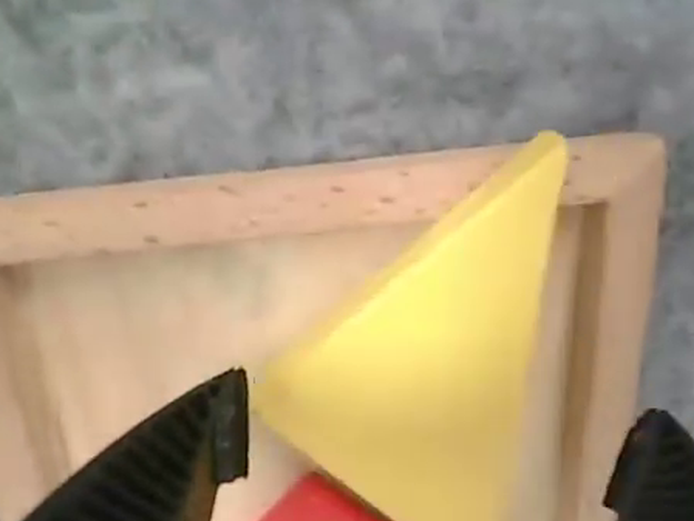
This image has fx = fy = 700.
Depth of the point at (509,282) from the viewer?
(A) 26 mm (B) 12 mm (C) 125 mm (D) 57 mm
(C) 125 mm
camera distance: the point at (73,37) less than the point at (637,376)?
(A) No (B) Yes
(B) Yes
Okay, the point at (377,500) versus the point at (240,187): which one's closer to the camera?
(A) the point at (240,187) (B) the point at (377,500)
(A) the point at (240,187)
